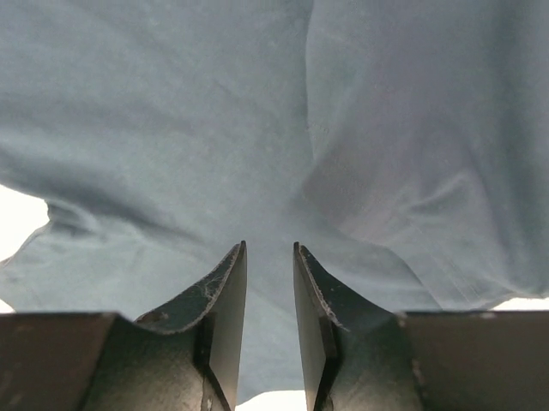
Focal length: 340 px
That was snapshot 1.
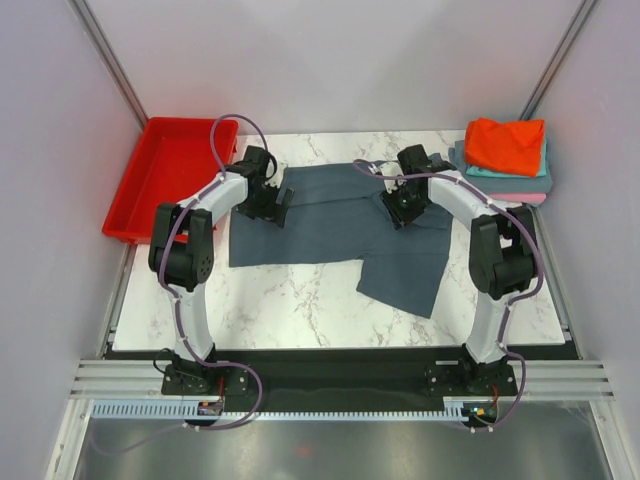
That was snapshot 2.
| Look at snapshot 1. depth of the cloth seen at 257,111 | 6.6 inches. |
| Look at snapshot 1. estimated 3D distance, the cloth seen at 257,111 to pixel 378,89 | 2.4 inches. |
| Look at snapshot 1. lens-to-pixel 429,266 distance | 8.2 inches. |
